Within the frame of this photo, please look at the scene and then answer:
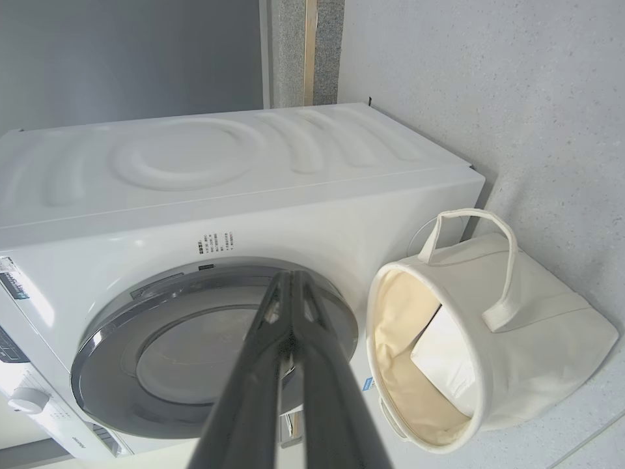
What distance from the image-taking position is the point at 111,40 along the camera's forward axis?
1.11 meters

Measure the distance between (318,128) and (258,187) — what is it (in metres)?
0.29

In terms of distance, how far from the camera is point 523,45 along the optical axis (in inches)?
20.57

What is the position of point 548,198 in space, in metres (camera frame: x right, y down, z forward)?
(0.354, -0.053, 0.505)

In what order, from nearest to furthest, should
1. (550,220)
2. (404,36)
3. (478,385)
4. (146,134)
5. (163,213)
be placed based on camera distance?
(478,385), (163,213), (550,220), (146,134), (404,36)

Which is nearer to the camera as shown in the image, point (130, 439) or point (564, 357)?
point (564, 357)

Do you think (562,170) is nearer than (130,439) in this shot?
Yes

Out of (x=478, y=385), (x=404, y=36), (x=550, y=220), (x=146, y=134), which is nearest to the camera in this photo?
(x=478, y=385)

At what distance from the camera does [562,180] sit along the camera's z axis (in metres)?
0.48

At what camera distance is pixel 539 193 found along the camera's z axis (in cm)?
52.0

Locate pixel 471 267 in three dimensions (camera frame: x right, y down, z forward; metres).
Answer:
(0.223, 0.047, 0.466)

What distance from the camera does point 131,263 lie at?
432 millimetres

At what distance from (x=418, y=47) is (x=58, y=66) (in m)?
1.17

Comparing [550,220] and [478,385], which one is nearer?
[478,385]

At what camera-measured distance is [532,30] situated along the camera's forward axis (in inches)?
19.94

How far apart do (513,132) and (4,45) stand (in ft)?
4.82

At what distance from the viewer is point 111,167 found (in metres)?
0.53

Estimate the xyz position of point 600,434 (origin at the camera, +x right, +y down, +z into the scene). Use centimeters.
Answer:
(40.8, 28.2, 43.8)

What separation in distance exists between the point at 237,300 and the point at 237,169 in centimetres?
20.9

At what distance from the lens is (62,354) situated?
48.7 centimetres

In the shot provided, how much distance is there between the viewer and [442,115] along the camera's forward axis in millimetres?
698

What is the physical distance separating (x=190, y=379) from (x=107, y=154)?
46.7cm

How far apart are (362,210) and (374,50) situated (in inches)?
23.54
